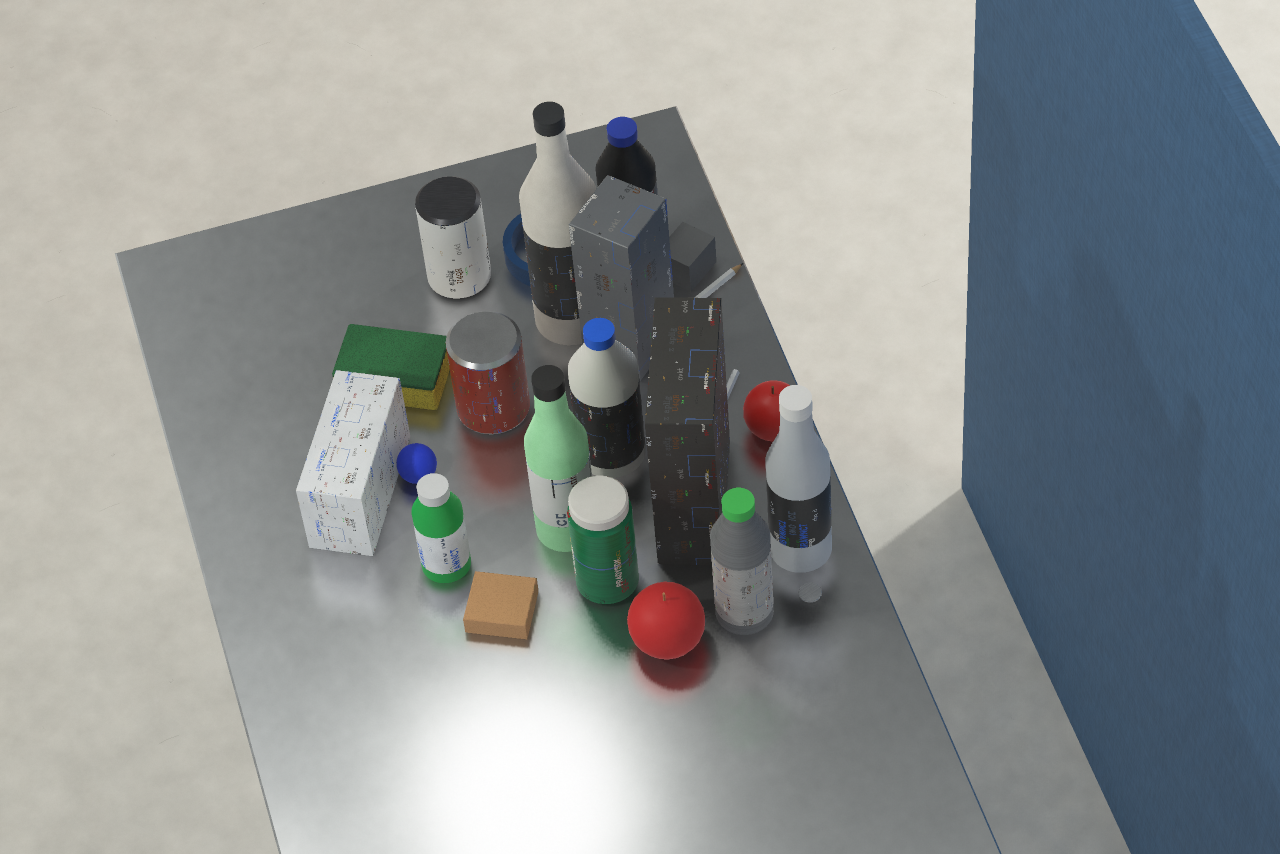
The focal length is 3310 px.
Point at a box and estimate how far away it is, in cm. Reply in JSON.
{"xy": [622, 262], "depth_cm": 318.1}
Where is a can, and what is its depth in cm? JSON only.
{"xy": [488, 372], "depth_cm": 320.7}
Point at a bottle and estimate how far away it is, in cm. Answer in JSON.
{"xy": [440, 530], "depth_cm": 311.3}
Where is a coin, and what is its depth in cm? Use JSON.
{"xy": [810, 592], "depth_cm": 314.5}
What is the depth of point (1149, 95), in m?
3.088
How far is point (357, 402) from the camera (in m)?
3.203
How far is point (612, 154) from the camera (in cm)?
328.8
